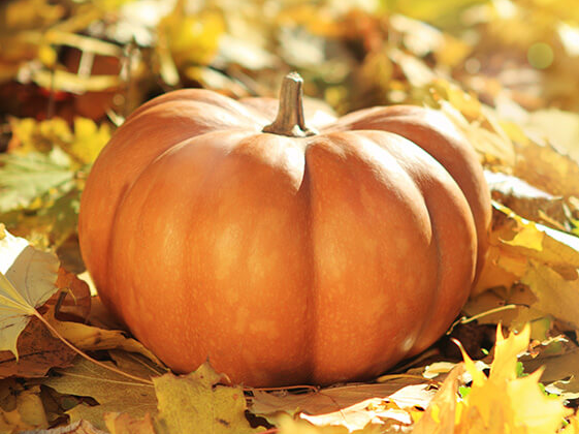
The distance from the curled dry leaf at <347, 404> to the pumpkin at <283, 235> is 99 millimetres.
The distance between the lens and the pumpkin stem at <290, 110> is 684 millimetres.
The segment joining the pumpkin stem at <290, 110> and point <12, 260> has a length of 189 millimetres.
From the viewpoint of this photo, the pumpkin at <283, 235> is 603 millimetres away.
